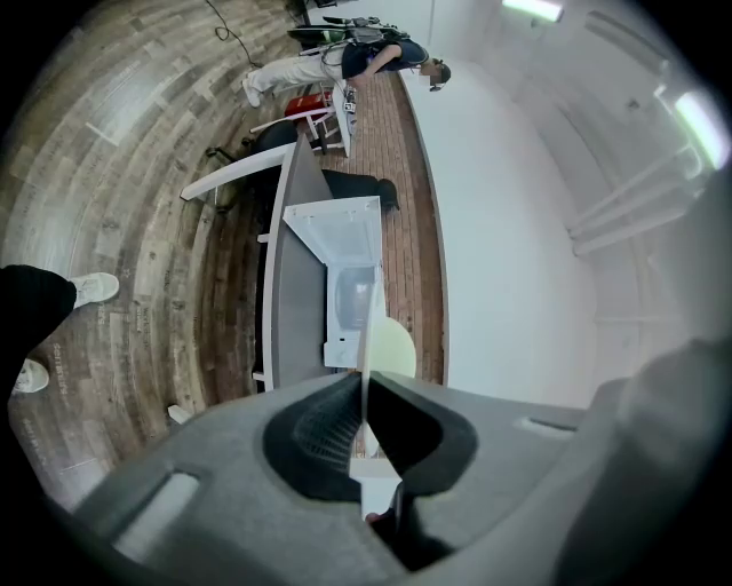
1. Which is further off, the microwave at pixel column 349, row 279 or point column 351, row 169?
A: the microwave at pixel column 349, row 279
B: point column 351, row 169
B
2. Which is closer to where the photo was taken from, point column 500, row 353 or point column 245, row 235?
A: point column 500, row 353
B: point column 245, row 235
A
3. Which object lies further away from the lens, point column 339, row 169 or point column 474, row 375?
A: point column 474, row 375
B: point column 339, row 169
B
